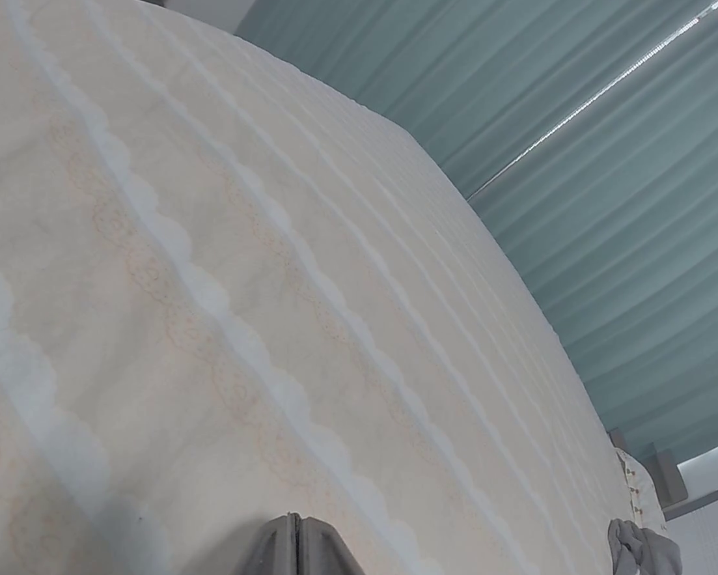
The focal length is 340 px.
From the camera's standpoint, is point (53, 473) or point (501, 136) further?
point (501, 136)

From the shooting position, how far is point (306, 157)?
0.991 ft

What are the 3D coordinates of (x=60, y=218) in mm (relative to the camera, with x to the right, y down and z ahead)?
(-108, -31, 97)

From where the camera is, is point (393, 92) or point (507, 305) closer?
point (507, 305)

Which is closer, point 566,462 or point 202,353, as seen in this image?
point 202,353

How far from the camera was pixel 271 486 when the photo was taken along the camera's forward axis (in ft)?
0.327

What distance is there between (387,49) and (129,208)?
5.946 feet

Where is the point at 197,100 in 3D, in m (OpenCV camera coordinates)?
(-0.116, -0.149, 0.230)

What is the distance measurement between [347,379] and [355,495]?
56mm

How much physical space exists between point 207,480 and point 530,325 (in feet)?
2.509

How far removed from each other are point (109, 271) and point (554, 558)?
0.397 metres

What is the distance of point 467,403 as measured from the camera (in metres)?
0.251

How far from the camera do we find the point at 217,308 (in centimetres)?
12.9

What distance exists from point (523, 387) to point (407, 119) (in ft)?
4.841

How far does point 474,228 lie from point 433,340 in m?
0.692

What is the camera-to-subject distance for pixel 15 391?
58 millimetres

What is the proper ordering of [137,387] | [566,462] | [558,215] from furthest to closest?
[558,215], [566,462], [137,387]

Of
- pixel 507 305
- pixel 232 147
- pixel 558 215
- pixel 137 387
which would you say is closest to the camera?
pixel 137 387

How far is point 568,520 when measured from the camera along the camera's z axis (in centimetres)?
30.8

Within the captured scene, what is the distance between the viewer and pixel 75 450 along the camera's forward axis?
0.204 feet

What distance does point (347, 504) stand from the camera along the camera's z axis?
0.118 m

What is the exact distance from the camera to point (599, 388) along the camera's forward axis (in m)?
1.463

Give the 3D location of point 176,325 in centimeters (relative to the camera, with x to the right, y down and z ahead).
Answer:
(-6.5, 1.2, 11.0)
